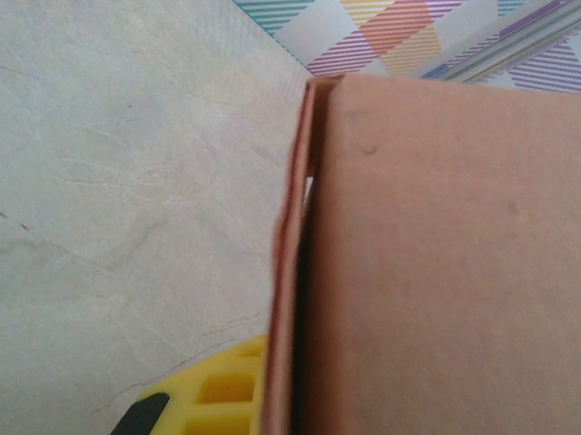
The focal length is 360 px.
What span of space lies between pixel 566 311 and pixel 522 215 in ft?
0.05

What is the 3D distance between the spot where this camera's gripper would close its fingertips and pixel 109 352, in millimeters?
71

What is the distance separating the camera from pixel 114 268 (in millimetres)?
139

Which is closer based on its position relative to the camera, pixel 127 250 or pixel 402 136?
pixel 402 136

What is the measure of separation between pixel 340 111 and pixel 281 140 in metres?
0.26

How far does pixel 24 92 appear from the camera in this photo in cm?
13.6

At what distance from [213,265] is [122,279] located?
0.176 ft

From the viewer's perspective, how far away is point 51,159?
13.4 centimetres

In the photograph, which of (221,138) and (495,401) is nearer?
(495,401)

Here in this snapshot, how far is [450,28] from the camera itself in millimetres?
537

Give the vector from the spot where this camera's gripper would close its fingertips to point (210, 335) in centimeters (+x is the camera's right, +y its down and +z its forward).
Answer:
(-3.6, 1.9, 7.2)

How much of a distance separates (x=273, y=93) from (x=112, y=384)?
11.63 inches

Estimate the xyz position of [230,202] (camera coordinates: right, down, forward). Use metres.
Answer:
(-0.034, -0.010, 0.219)

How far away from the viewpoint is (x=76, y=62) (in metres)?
0.16

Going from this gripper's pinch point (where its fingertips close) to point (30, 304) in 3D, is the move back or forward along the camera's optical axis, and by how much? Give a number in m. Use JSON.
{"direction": "forward", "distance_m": 0.017}

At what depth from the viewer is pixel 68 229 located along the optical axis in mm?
129

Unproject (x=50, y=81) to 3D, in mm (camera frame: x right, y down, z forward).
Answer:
(-98, -57, 147)

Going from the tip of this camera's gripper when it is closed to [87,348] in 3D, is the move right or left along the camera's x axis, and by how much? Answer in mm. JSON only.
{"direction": "left", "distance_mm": 67}

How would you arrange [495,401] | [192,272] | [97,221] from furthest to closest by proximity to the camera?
[192,272], [97,221], [495,401]

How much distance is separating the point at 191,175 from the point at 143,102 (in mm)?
45

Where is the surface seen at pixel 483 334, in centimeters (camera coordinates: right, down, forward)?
(2.6, 1.5, 4.7)

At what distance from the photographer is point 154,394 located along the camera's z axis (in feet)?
0.20

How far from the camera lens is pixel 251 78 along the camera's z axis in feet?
1.04

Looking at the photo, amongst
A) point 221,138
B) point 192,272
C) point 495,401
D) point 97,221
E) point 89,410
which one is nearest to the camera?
point 495,401

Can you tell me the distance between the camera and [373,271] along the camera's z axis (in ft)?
0.17

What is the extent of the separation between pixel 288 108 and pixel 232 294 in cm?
23.6

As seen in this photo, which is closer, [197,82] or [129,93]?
[129,93]
